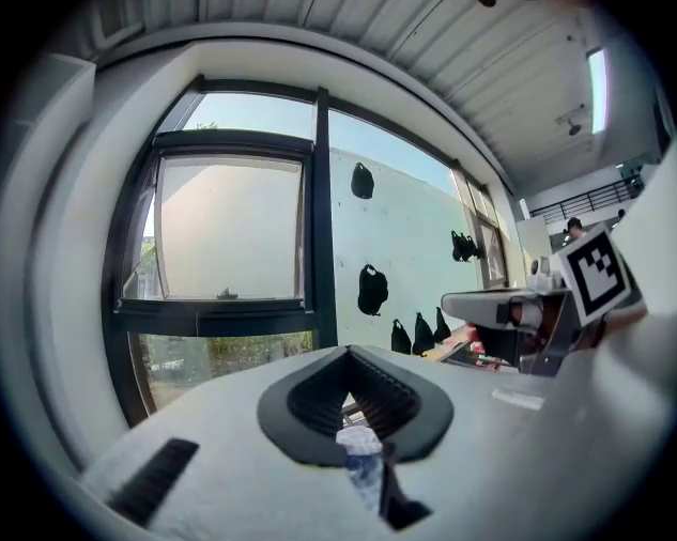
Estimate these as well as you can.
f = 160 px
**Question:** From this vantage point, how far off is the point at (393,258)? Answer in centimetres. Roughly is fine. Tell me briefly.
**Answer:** The point at (393,258) appears at a camera distance of 90cm.

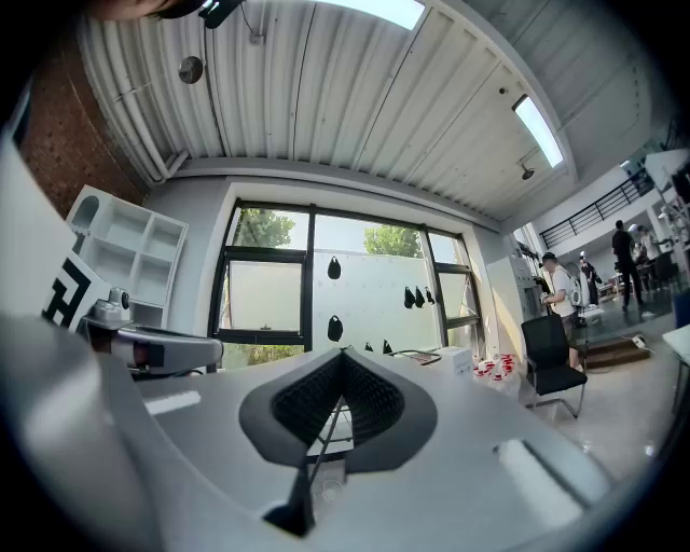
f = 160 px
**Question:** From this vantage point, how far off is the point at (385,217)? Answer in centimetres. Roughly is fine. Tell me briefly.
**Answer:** The point at (385,217) appears at a camera distance of 219cm.

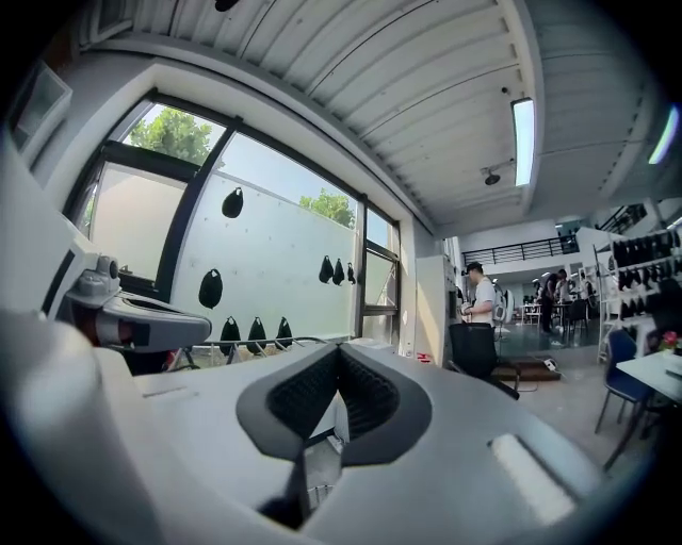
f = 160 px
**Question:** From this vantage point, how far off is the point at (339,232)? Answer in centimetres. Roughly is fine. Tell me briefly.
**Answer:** The point at (339,232) appears at a camera distance of 176cm.

